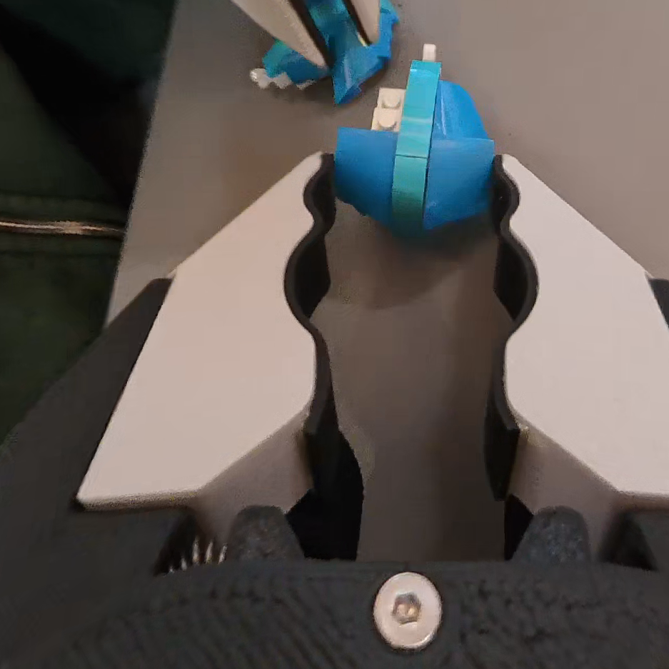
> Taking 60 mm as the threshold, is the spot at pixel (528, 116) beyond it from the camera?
Yes.
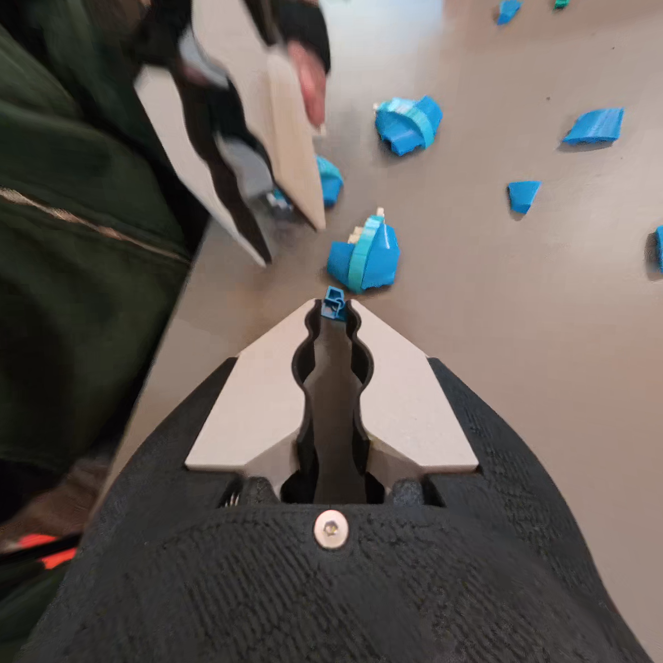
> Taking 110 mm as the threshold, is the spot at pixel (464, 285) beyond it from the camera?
Yes.
